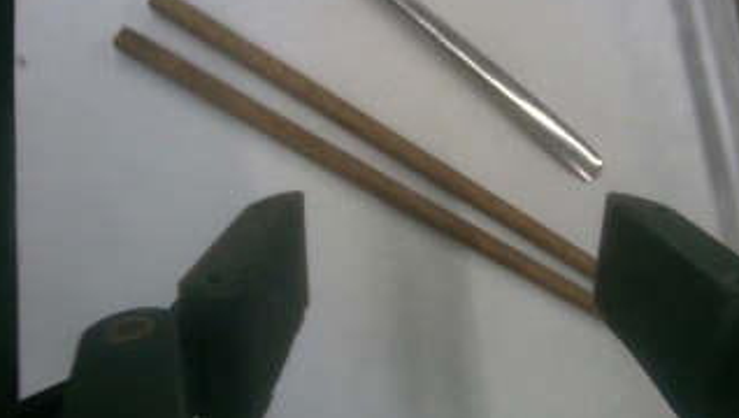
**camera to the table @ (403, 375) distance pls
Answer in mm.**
It's roughly 149 mm from the lens.

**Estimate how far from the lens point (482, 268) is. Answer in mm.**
That's 154 mm.

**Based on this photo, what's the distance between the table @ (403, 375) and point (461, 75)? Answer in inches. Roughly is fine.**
Approximately 4 in.

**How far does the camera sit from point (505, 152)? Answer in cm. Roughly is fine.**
Looks like 16 cm.

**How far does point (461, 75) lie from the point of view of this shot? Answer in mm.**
Close to 161 mm.

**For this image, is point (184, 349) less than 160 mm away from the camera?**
yes

